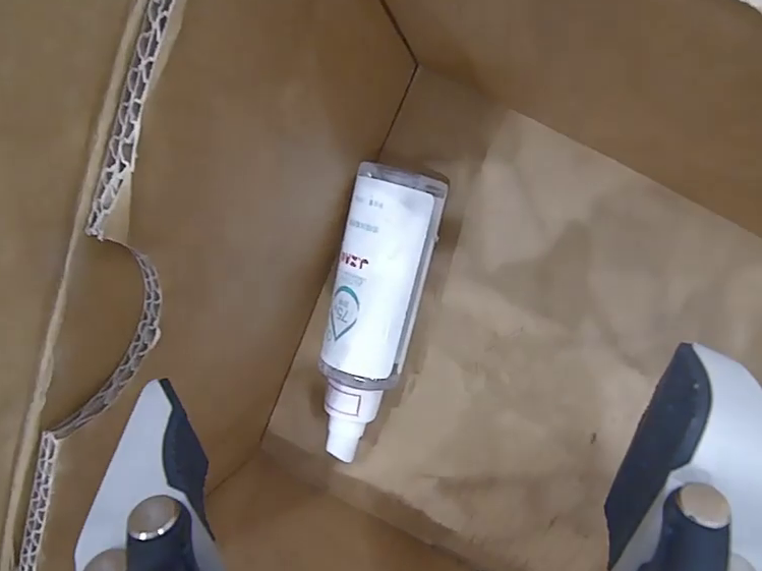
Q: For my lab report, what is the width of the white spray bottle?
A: 1.5 inches
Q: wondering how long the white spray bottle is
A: 5.5 inches
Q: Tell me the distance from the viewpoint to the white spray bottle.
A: 8.2 inches
